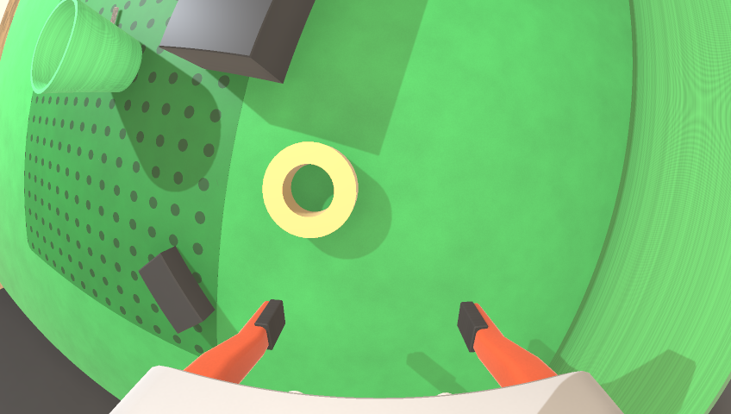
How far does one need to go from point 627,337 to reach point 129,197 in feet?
1.412

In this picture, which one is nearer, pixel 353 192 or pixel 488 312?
pixel 353 192

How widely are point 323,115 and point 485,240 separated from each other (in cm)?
13.9

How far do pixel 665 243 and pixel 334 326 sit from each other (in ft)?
0.875

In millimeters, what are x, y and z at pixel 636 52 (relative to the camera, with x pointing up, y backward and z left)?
(156, -170, -272)

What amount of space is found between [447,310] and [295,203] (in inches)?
5.23

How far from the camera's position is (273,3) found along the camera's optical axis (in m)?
0.120

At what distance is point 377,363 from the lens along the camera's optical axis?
0.209 meters

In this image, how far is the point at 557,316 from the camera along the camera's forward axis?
199mm

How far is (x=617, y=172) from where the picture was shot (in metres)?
0.178

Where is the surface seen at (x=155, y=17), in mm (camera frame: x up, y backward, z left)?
(167, -170, 185)

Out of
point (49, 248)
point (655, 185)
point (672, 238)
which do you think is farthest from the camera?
point (49, 248)

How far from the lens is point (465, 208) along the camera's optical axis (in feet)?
0.616

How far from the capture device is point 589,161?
0.179 metres

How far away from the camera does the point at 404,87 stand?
17.7 centimetres

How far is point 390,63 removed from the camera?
17.5 centimetres

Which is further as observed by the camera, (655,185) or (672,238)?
(655,185)
